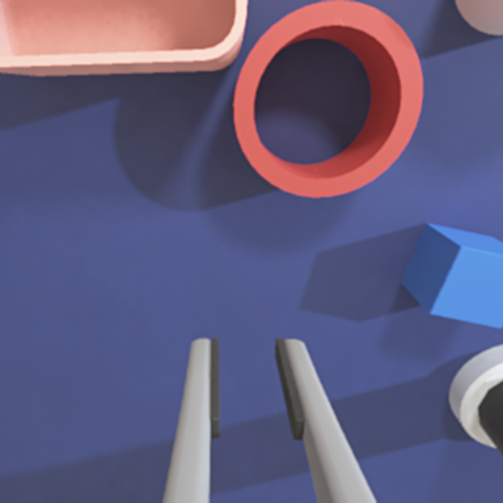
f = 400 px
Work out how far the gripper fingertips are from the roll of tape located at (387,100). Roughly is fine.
The separation between the fingertips and the roll of tape located at (387,100) measures 17 centimetres.
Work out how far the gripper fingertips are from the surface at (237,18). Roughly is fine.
The separation between the fingertips and the surface at (237,18) measures 13 centimetres.
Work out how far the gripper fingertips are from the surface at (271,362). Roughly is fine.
The separation between the fingertips and the surface at (271,362) measures 21 centimetres.
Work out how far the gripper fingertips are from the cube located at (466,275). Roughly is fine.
The separation between the fingertips and the cube located at (466,275) measures 18 centimetres.
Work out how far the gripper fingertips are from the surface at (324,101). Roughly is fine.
The separation between the fingertips and the surface at (324,101) measures 19 centimetres.
